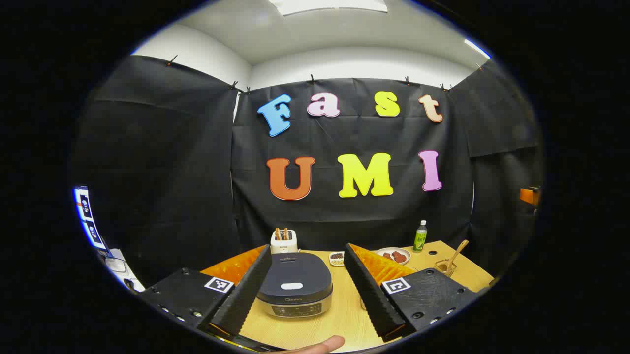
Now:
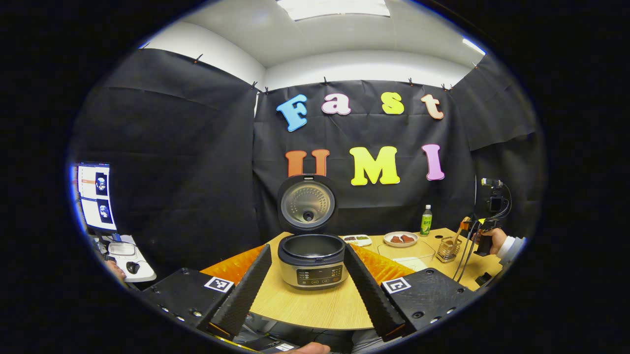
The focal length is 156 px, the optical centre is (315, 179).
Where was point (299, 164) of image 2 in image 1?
[281, 174]
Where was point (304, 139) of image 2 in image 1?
[288, 145]
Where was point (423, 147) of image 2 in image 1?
[420, 154]
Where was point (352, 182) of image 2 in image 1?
[340, 193]
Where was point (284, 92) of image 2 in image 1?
[267, 91]
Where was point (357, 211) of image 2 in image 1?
[345, 224]
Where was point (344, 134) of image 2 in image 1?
[331, 140]
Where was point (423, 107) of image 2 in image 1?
[421, 109]
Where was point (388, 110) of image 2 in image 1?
[382, 112]
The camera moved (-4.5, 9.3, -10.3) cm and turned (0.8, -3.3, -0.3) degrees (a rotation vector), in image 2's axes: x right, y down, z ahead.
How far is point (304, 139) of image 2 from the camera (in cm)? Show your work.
Same point in image 1: (288, 145)
Lens distortion: too large to triangulate
Depth by eye ≈ 111.8 cm
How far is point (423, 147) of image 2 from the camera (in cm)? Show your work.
Same point in image 1: (420, 154)
Lens distortion: too large to triangulate
Depth by eye ≈ 91.0 cm
